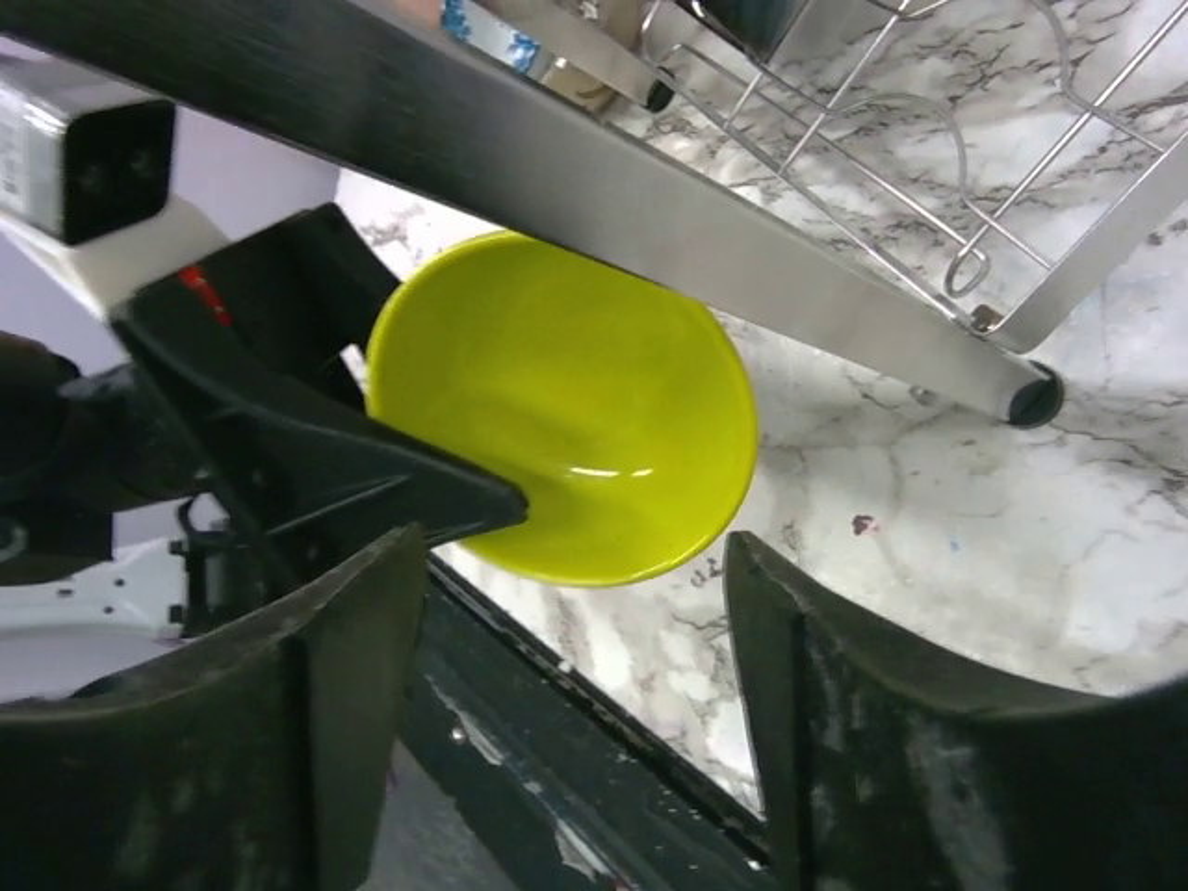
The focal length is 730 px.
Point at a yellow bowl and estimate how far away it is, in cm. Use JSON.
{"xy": [583, 381], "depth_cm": 23.6}
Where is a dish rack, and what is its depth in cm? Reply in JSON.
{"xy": [1066, 277], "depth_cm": 18.8}
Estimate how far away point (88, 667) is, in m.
0.735
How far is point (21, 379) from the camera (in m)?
0.235
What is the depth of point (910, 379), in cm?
19.9
